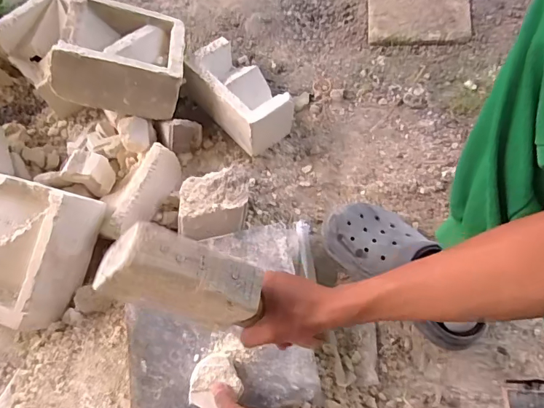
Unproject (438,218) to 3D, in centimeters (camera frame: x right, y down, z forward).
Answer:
(27.8, 2.4, 71.0)

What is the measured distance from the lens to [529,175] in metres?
0.38

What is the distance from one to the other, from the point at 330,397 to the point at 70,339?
377 millimetres

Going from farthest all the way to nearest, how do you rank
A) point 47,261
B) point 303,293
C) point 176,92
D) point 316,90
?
point 316,90, point 176,92, point 47,261, point 303,293

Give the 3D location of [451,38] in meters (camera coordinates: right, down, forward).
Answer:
(0.357, -0.330, 0.847)

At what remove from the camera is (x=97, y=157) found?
2.380 feet

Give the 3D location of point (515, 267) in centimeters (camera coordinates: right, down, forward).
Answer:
(19.4, 5.0, 33.8)

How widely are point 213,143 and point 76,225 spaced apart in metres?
0.30

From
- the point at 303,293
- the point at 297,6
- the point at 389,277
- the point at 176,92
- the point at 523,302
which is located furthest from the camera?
the point at 297,6

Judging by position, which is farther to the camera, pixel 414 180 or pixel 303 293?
pixel 414 180

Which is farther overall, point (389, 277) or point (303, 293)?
point (303, 293)

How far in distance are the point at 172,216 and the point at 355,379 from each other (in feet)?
1.26

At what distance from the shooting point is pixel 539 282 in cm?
32.8

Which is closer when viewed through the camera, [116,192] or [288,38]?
[116,192]

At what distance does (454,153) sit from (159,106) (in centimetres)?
53.4

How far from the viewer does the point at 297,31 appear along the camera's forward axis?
0.93 metres

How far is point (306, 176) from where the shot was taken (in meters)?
0.77

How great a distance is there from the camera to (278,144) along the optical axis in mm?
818

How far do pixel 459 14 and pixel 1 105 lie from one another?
940 mm

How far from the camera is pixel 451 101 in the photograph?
0.81 metres

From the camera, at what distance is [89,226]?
646 millimetres

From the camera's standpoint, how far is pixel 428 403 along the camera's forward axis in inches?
23.18

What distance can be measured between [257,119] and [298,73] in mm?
217
